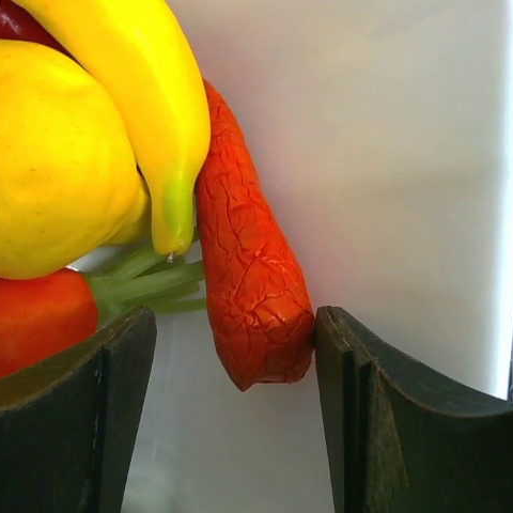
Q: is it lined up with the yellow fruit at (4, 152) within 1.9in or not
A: no
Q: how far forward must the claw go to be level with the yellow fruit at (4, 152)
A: 1.7cm
